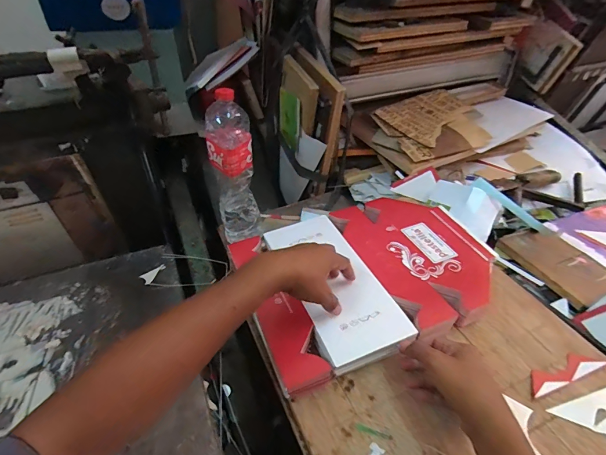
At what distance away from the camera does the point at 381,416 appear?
443 mm

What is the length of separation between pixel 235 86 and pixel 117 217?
1.463ft

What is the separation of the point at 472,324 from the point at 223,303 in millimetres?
380

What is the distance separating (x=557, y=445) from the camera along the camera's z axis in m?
0.42

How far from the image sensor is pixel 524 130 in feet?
2.92

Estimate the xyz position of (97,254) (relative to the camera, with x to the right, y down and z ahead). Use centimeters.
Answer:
(-48.2, 6.3, 80.1)

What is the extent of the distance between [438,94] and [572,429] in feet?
2.53

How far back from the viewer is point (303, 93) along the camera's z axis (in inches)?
28.63

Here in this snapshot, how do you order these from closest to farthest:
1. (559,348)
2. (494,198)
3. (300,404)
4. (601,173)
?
(300,404), (559,348), (494,198), (601,173)

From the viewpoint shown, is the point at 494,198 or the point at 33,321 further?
the point at 494,198

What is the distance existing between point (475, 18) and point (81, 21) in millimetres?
834

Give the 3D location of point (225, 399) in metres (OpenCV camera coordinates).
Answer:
(-0.120, 0.265, 0.542)

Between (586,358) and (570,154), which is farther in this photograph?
(570,154)

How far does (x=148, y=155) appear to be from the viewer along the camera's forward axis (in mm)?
691

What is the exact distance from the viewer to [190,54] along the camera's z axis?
152.9cm

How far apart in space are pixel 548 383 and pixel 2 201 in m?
0.92

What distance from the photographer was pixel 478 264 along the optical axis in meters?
0.57

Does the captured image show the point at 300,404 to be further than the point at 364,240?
No

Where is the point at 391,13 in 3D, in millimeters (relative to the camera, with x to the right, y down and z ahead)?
(181, -447, 761)

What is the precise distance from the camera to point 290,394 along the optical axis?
459 mm

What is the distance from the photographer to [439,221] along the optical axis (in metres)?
0.65

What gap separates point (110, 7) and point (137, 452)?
747mm

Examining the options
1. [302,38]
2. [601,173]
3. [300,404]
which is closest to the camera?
[300,404]
